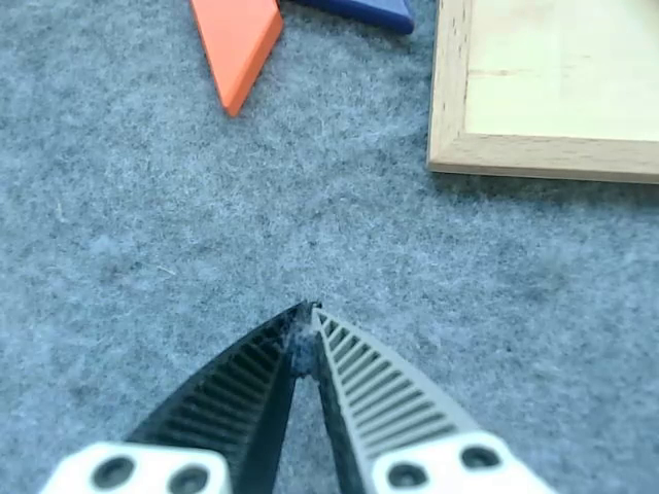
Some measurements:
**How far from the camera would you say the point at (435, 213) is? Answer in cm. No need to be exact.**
14

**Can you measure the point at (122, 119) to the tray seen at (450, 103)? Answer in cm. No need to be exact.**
10

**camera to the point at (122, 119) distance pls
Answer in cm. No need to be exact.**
15

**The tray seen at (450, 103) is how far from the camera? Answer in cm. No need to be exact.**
13

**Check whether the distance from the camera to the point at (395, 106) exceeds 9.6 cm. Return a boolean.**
True

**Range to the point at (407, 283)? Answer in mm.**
134

